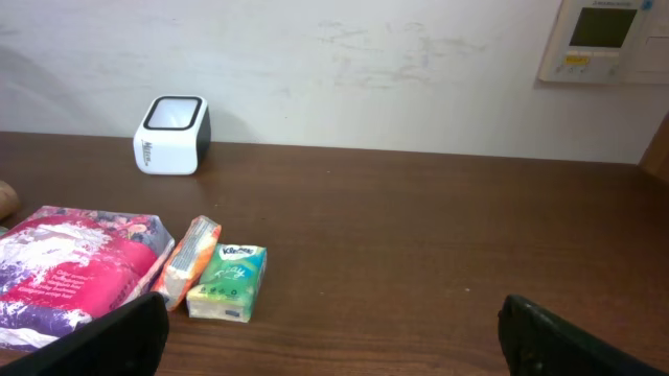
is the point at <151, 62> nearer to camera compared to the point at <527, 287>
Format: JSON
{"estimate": false}

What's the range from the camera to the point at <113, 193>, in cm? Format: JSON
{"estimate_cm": 45.9}

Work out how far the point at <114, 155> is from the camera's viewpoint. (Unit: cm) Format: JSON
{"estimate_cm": 56.4}

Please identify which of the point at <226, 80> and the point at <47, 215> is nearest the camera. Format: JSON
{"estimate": "point at <47, 215>"}

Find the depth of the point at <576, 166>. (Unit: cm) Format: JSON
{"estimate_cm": 61.1}

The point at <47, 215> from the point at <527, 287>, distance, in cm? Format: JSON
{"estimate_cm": 47.2}

